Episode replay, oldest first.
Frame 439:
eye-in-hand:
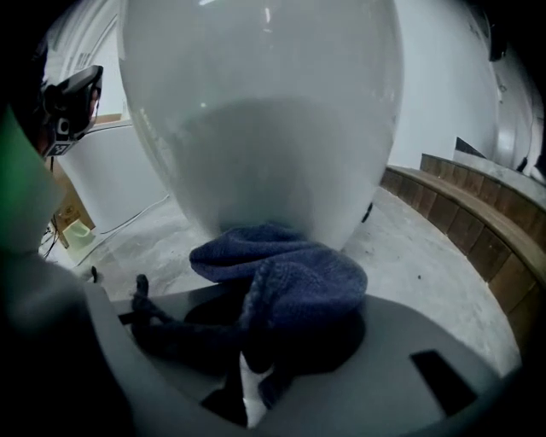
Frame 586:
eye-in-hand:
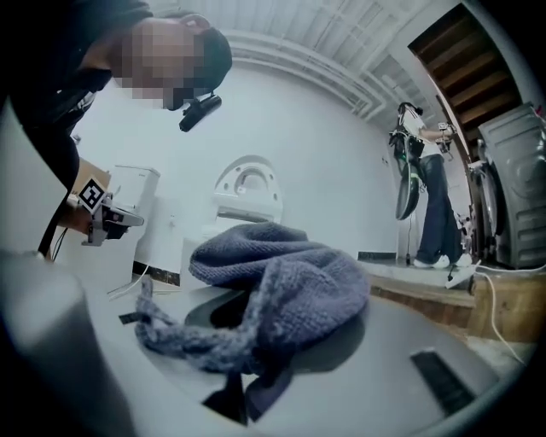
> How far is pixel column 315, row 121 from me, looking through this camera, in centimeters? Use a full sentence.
The distance from the camera to pixel column 315, row 121 is 126.8 centimeters.
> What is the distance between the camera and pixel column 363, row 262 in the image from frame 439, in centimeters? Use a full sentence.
The camera is separated from pixel column 363, row 262 in the image from frame 439 by 19.6 centimeters.
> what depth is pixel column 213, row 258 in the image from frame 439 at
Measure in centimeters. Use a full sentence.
Pixel column 213, row 258 in the image from frame 439 has a depth from the camera of 10.5 centimeters.
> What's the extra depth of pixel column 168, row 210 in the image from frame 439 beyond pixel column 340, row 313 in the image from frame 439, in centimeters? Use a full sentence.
Measured from the camera, pixel column 168, row 210 in the image from frame 439 sits behind pixel column 340, row 313 in the image from frame 439 by 36.0 centimeters.
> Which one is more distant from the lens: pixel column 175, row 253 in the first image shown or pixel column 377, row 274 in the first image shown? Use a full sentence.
Checking pixel column 175, row 253 in the first image shown against pixel column 377, row 274 in the first image shown, the farther from the camera turns out to be pixel column 175, row 253 in the first image shown.
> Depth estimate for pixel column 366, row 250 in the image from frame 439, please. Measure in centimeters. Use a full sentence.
In camera coordinates, pixel column 366, row 250 in the image from frame 439 has a depth of 21.5 centimeters.
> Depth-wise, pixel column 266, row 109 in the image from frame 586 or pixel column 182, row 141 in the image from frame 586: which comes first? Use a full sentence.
In the comparison between pixel column 266, row 109 in the image from frame 586 and pixel column 182, row 141 in the image from frame 586, the closer to the camera is pixel column 182, row 141 in the image from frame 586.
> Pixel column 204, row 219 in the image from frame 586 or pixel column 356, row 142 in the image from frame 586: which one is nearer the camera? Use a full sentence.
Depth-wise, of pixel column 204, row 219 in the image from frame 586 and pixel column 356, row 142 in the image from frame 586, the nearer is pixel column 204, row 219 in the image from frame 586.
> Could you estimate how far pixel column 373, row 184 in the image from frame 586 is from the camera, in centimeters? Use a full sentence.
In camera coordinates, pixel column 373, row 184 in the image from frame 586 has a depth of 140.7 centimeters.
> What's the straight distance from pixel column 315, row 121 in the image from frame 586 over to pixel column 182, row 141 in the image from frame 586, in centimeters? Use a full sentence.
The estimated distance from pixel column 182, row 141 in the image from frame 586 to pixel column 315, row 121 in the image from frame 586 is 139.2 centimeters.
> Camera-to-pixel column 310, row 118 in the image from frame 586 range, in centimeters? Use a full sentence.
The z-distance from the camera to pixel column 310, row 118 in the image from frame 586 is 125.1 centimeters.
